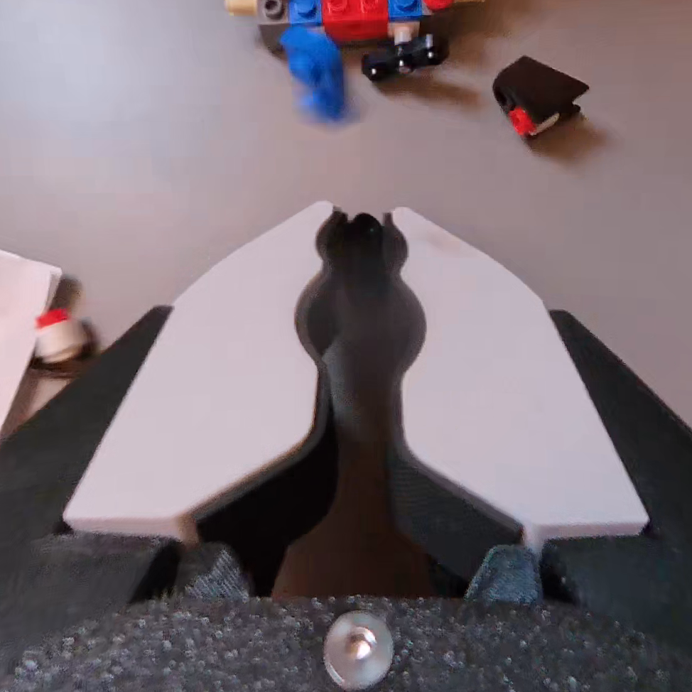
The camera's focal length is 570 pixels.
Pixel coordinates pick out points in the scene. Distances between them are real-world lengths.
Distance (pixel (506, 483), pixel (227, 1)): 5.0 inches.
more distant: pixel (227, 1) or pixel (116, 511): Pixel (227, 1).
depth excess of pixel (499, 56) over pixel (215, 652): 3.4 inches.
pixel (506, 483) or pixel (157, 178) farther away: Pixel (157, 178).
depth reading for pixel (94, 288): 5.8 inches.
